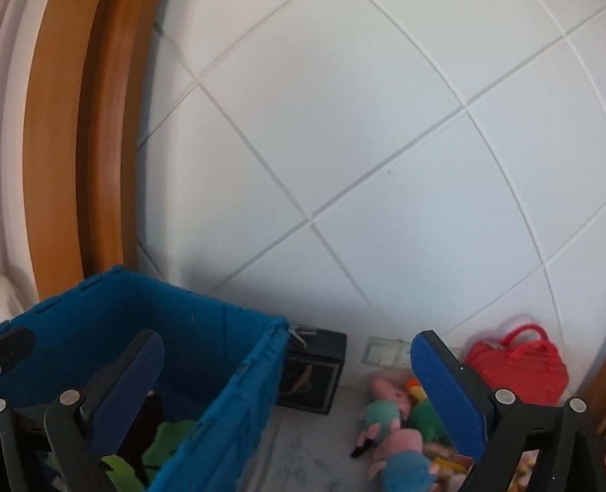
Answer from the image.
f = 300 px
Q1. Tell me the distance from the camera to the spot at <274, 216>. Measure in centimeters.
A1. ~62.8cm.

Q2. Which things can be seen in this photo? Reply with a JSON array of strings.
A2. ["open crate", "bag with handles", "plush toys", "black box", "wall plate", "wooden frame", "wall with diagonal lines", "gripper fingers"]

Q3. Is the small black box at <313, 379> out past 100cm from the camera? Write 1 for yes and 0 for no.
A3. 0

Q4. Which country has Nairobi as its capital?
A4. Nairobi is the capital of Kenya.

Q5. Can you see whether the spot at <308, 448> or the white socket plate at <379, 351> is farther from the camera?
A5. The white socket plate.

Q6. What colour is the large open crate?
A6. The large open crate is blue.

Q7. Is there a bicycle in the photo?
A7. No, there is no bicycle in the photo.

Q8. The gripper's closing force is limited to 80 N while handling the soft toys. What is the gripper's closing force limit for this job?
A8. 80 N

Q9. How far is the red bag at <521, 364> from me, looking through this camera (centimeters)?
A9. ~49.8cm.

